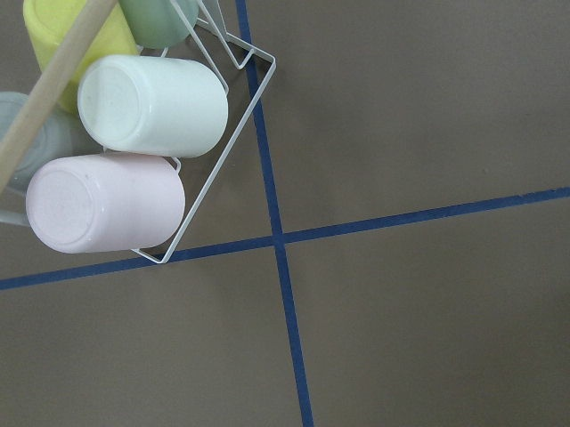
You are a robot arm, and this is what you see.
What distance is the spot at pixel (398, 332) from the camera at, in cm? 38.9 centimetres
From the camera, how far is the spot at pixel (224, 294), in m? 0.398 metres
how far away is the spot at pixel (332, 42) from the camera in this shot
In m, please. 0.418 metres
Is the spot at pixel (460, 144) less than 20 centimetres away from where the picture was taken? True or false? false
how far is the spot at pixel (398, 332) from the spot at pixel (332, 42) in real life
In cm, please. 29.2 centimetres
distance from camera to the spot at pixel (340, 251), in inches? 15.7 inches
